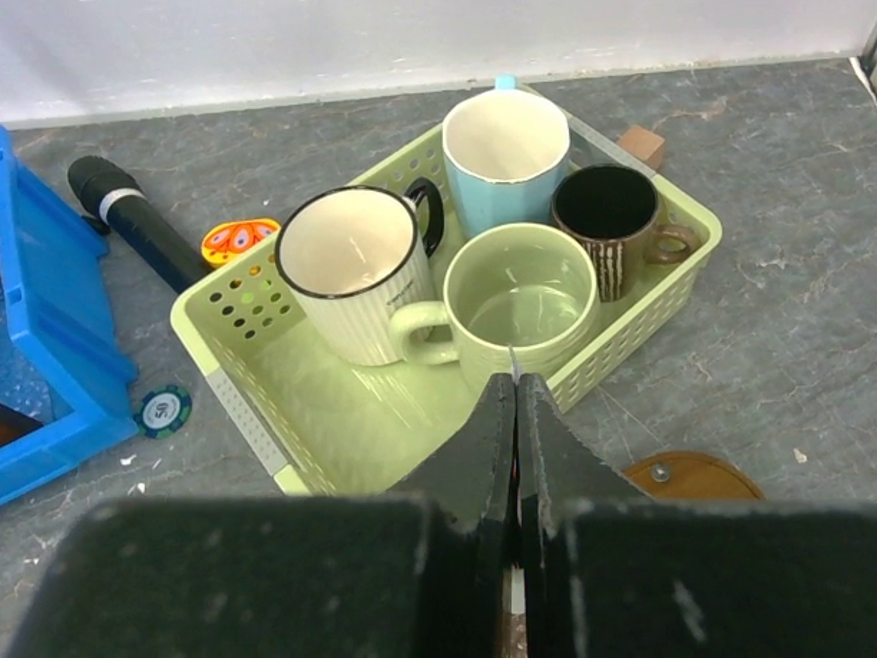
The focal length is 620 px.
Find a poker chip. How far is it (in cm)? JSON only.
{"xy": [162, 415], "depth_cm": 43.6}
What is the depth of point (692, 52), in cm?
59.4
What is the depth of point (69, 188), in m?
0.564
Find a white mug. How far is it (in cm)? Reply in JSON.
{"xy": [351, 253], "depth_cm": 41.3}
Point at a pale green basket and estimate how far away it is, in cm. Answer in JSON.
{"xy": [338, 422], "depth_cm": 42.3}
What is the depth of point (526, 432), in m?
0.104
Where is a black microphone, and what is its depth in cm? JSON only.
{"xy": [108, 191], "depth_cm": 50.1}
